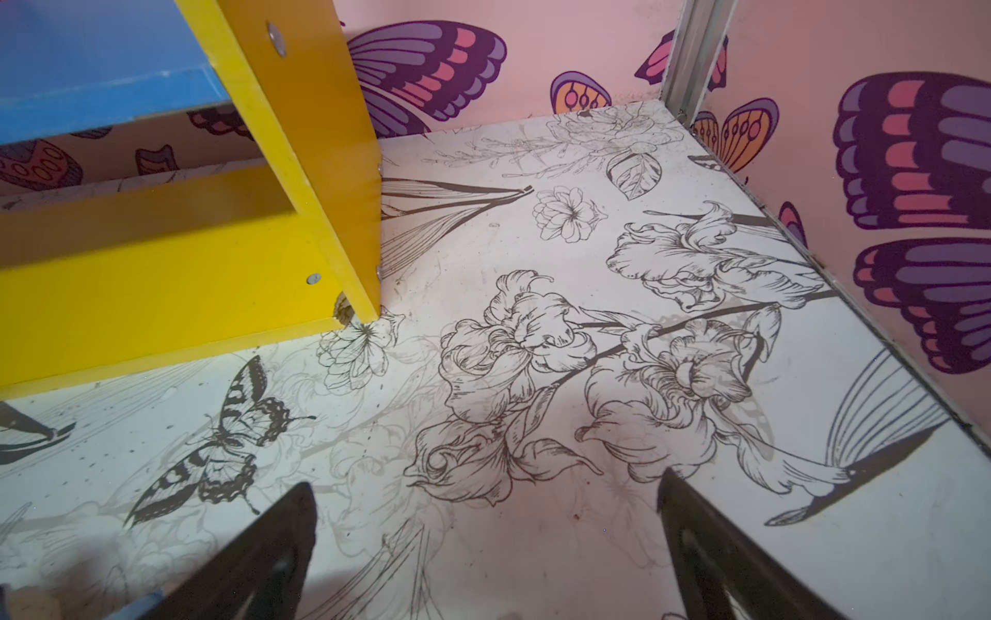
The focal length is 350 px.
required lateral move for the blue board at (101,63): left
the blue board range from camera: 12.0 cm
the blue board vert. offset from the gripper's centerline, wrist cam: up by 10.2 cm
